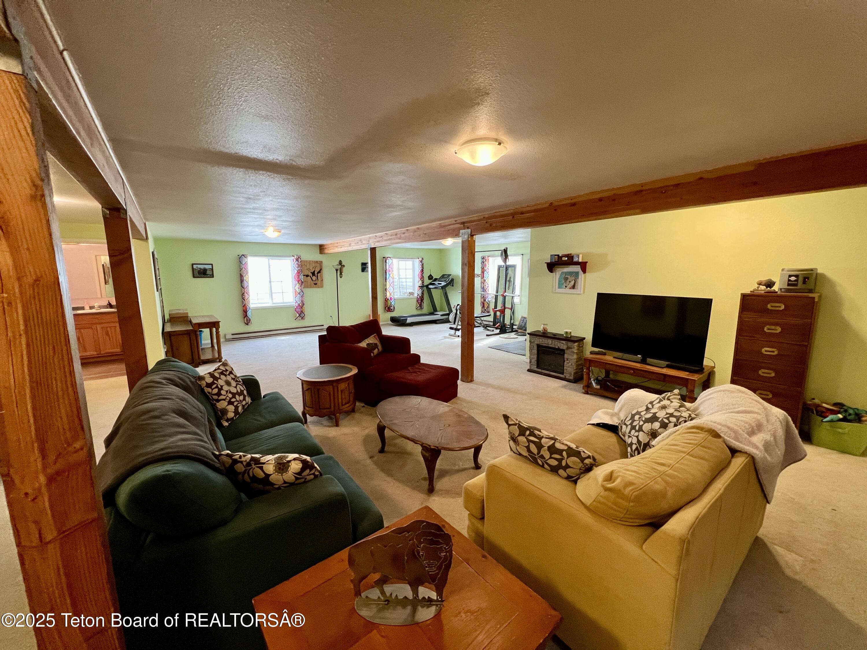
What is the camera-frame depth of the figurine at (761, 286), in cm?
337.5
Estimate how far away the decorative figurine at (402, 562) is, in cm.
102.9
